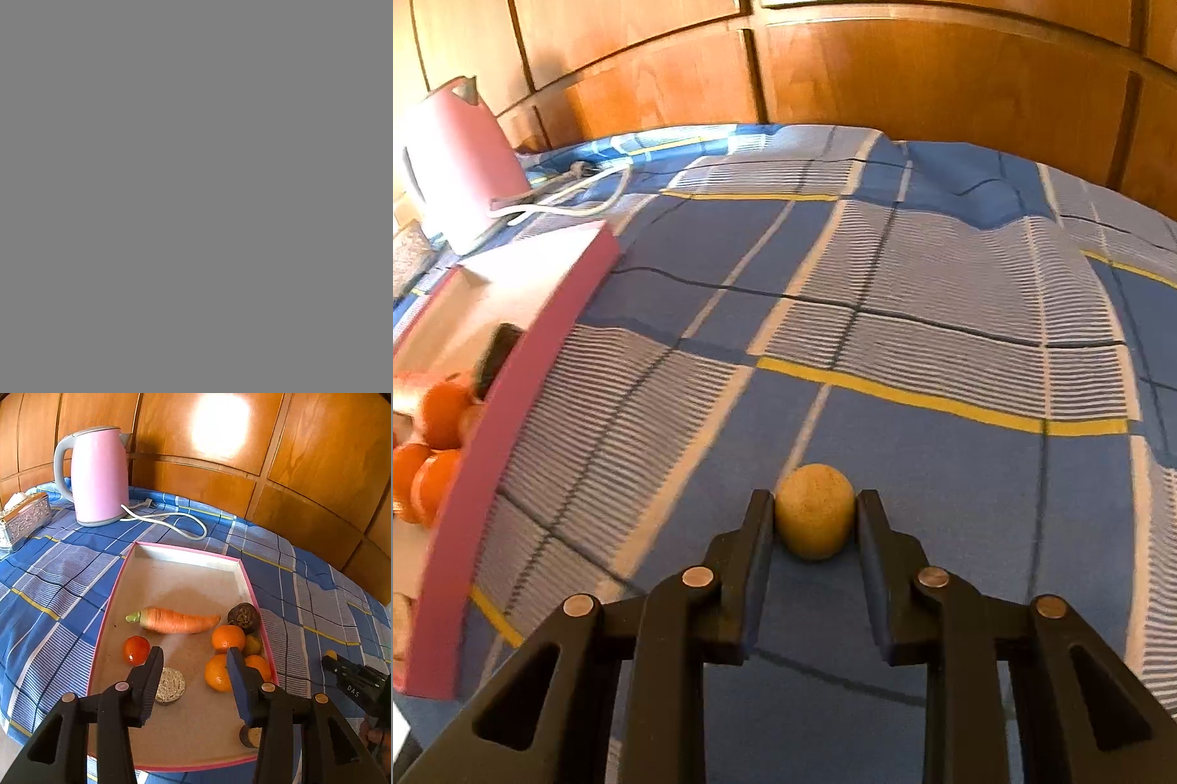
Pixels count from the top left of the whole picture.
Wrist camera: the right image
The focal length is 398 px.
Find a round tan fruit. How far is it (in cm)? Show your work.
Location: (814, 511)
Edges: (815, 463), (815, 562)
Size in pixels = 562 - 463 = 99 px
Physical size ≈ 3.1 cm
Distance from the camera = focal length · physical size / size in pixels = 398 · 3.1 / 99 = 12.5 cm
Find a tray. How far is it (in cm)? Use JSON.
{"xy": [519, 397], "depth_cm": 15.8}
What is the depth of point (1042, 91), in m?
0.25
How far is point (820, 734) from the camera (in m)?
0.08
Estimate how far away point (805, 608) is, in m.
0.11
